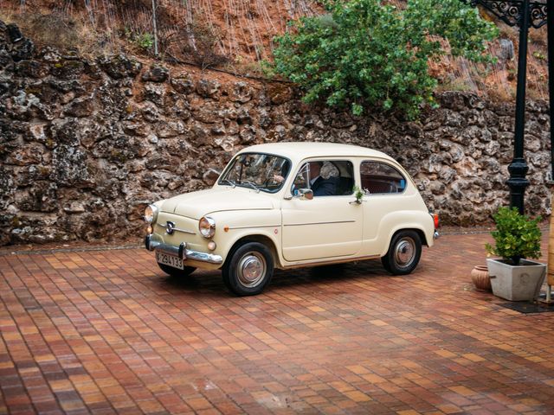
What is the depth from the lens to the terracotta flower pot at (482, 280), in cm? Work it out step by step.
Opposite edges: (481, 265), (481, 291)
True span parallel to the image plane ≈ 30.8 cm
Apparent span = 291 - 265 = 26 px
Focal length ≈ 730 px
Depth = focal length × true span / apparent span = 730 × 30.8 / 26 = 864.8 cm
